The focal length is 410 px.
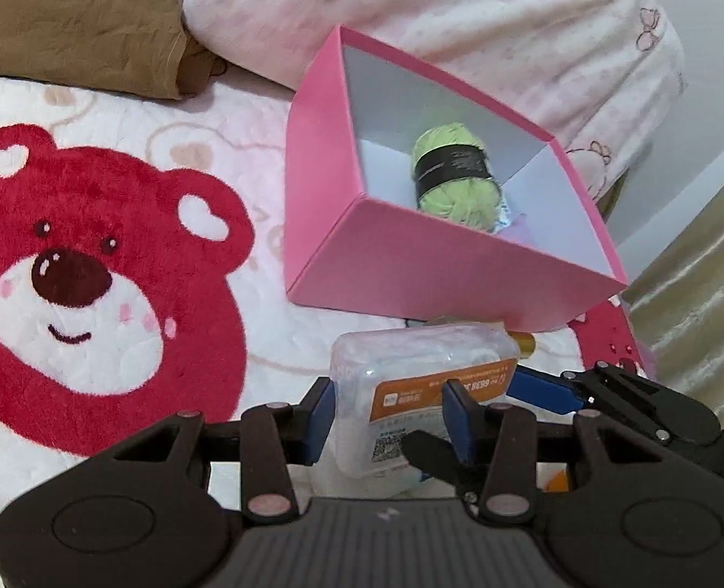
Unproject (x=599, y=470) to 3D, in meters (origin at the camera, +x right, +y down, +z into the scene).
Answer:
(0.044, 0.033, 0.061)

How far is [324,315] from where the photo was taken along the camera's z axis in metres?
0.278

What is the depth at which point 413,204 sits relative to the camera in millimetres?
382

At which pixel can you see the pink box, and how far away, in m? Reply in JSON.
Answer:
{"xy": [436, 261], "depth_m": 0.239}

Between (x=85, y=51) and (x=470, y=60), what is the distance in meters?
0.368

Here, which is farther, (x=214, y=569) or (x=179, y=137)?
(x=179, y=137)

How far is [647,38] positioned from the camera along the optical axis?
34.1 centimetres

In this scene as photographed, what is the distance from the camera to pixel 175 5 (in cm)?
24.6

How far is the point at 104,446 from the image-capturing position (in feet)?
0.525

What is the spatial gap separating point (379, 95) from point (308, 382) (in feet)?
0.873

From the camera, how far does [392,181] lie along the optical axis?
0.385 metres

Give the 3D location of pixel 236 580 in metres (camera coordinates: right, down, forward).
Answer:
(-0.018, 0.039, 0.043)

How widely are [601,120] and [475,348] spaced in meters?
0.444

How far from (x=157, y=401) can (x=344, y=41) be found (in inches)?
11.85

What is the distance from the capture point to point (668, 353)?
68.2 cm

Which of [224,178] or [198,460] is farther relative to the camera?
[224,178]

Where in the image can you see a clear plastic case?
(425, 386)

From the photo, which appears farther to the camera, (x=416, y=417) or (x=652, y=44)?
(x=652, y=44)

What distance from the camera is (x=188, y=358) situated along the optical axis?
21.3cm
